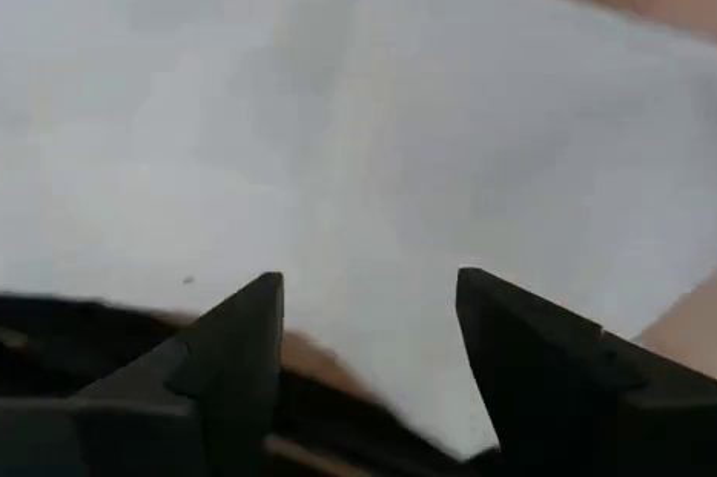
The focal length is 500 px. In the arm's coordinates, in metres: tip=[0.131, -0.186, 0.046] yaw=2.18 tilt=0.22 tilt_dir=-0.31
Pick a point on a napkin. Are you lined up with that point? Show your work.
Napkin: pixel (338, 155)
Spot straight below the gripper: (390, 185)
Gap right in the image: about -0.017 m
Gap up in the image: about 0.009 m
Image right, in the arm's axes = (cos(yaw), sin(yaw)) = (cos(2.18), sin(2.18)) = (-0.572, 0.820)
Image up, in the arm's axes = (-sin(yaw), cos(yaw)) = (-0.820, -0.572)
Move = gap right * image right + gap up * image up = -0.017 * (-0.572, 0.820) + 0.009 * (-0.820, -0.572) = (0.002, -0.019) m
New position = tip + move = (0.131, -0.186) + (0.002, -0.019) = (0.133, -0.205) m
Length of the move = sqrt(0.002^2 + (-0.019)^2) = 0.019 m
Lined up (within 0.02 m)? 0.019 < 0.02, so yes
